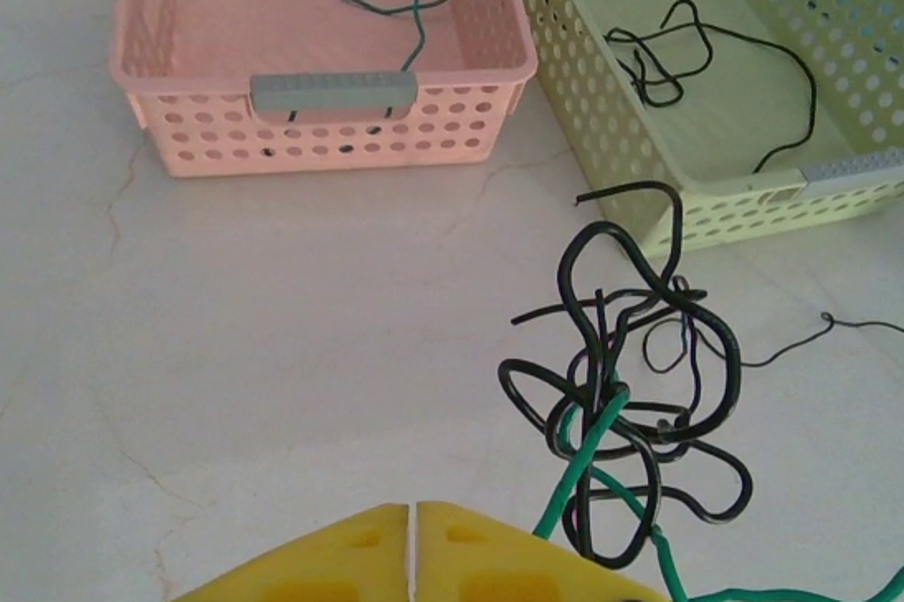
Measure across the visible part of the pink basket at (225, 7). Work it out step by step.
True size ≈ 20.6 cm
Edge pixels: (116, 38), (529, 38)
Apparent size = 529 - 116 = 413 px
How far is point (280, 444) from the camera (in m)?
0.310
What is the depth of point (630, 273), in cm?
37.1
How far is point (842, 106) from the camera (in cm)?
43.2
